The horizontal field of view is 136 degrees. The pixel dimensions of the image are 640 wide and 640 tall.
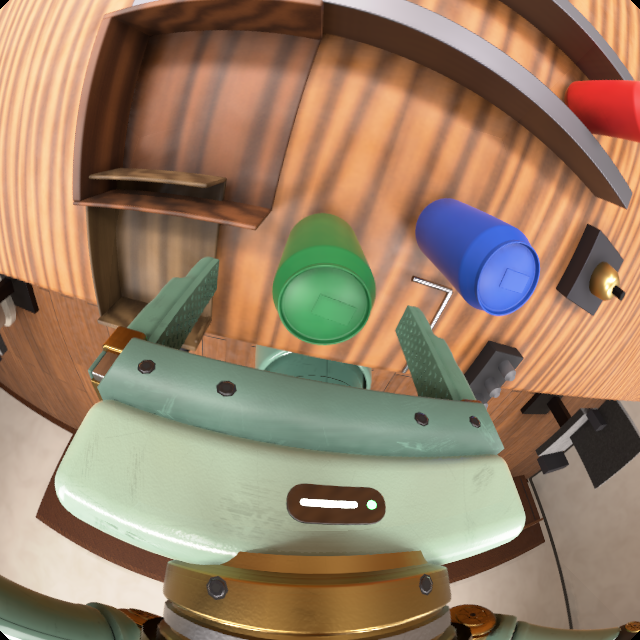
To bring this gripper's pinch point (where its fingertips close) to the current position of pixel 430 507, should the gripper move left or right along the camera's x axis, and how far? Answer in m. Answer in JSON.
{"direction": "right", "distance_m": 0.027}

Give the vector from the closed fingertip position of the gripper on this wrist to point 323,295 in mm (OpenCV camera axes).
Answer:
(6, 0, 0)

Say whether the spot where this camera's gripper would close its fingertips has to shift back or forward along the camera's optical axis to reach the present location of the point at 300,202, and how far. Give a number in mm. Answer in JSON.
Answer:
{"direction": "forward", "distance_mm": 80}

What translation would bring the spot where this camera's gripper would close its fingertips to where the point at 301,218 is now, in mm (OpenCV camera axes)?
(-14, -82, 89)

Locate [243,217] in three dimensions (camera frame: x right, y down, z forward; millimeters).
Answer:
(-58, -77, 187)

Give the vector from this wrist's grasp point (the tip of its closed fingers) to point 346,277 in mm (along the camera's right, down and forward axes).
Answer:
(18, -10, -5)

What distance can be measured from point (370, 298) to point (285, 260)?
54 millimetres

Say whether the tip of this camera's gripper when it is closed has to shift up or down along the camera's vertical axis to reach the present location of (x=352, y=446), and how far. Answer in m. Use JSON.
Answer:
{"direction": "down", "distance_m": 0.041}

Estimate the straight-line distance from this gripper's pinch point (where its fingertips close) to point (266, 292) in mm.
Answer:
145

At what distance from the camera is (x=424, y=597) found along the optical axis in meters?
0.02

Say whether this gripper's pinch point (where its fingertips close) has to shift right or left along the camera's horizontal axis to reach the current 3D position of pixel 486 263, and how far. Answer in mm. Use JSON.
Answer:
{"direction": "right", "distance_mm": 103}

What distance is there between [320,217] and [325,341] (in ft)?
0.35

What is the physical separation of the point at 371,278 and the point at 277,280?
0.06 metres

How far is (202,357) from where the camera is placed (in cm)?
6.3

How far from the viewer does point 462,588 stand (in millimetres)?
1683

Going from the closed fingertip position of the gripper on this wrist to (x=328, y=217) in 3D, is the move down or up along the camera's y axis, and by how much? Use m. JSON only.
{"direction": "up", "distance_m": 0.072}

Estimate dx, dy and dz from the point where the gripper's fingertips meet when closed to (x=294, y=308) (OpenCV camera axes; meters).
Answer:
(-0.011, 0.007, 0.006)

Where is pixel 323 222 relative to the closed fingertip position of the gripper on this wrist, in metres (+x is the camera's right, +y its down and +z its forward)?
(0.007, -0.061, 0.044)

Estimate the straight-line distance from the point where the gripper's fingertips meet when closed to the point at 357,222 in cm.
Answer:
12.7

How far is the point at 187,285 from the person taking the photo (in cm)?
10.8
